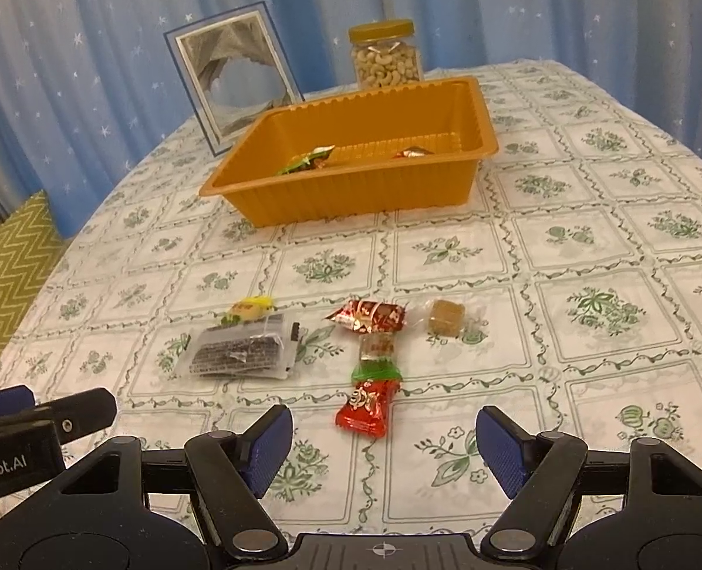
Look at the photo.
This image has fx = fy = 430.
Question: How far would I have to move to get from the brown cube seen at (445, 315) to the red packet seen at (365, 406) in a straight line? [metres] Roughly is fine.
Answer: 0.08 m.

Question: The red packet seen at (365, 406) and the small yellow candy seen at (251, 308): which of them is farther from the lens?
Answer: The small yellow candy.

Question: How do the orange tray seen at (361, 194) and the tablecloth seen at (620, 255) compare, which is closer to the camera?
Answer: The tablecloth.

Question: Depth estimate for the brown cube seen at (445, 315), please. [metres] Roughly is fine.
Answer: 0.27 m.

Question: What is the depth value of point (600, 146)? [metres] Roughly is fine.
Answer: 0.42 m.

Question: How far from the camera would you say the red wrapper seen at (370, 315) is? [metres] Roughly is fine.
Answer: 0.28 m.

